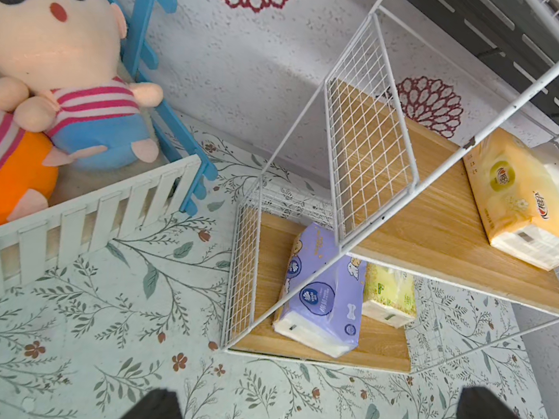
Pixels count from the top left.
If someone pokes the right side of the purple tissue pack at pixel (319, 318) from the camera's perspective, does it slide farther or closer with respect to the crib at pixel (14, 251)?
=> closer
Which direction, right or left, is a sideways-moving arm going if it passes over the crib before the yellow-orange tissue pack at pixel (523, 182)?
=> right
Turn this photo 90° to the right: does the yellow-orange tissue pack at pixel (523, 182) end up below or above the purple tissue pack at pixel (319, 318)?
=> below
